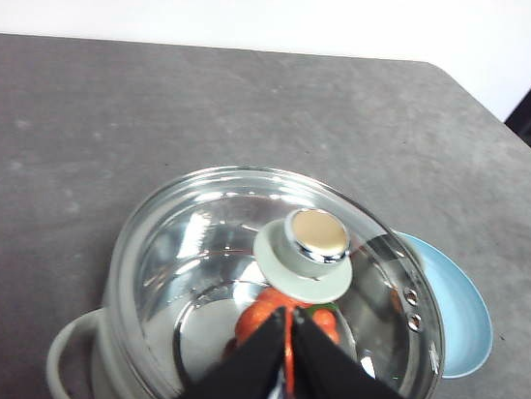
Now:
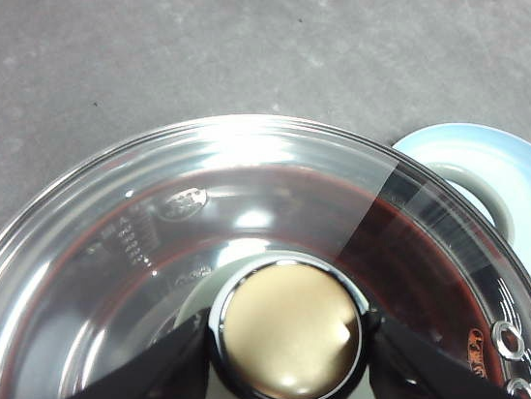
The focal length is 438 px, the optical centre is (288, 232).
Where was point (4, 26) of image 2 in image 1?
[112, 103]
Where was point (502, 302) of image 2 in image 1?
[413, 293]
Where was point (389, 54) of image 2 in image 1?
[362, 186]
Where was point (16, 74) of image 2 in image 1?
[117, 133]
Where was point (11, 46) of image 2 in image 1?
[115, 116]
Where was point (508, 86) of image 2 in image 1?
[437, 224]
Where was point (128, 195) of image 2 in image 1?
[221, 193]
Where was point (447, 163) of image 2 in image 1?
hidden
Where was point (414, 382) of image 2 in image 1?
on the gripper
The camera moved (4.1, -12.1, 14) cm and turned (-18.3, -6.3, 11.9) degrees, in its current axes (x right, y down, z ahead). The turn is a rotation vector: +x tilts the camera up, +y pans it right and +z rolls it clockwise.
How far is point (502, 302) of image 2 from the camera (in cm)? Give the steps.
Match in image 1: (413, 293)
Lens distortion: small
Without the rotation = (413, 293) rotated by (18.3, 6.3, -11.9) degrees = (465, 118)
Disparity in y = 118 − 302 = -184 px
Pixels from centre = 118 − 232 = -114 px
Depth = (focal length × move down − pixels from centre × move ahead) ÷ disparity = (438 × (-12.1) − (-114) × 14) ÷ (-184) = (-5299.8 − (-1596)) ÷ (-184) = -3703.8 ÷ (-184) = 20.1 cm
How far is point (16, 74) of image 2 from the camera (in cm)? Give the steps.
Match in image 1: (117, 133)
Lens distortion: small
Without the rotation = (117, 133) rotated by (18.3, 6.3, -11.9) degrees = (121, 15)
Disparity in x = 121 − 16 = 105 px
Pixels from centre = 121 − 288 = -167 px
Depth = (focal length × move right − pixels from centre × move ahead) ÷ disparity = (438 × 4.1 − (-167) × 14) ÷ 105 = (1795.8 − (-2338)) ÷ 105 = 4133.8 ÷ 105 = 39.4 cm
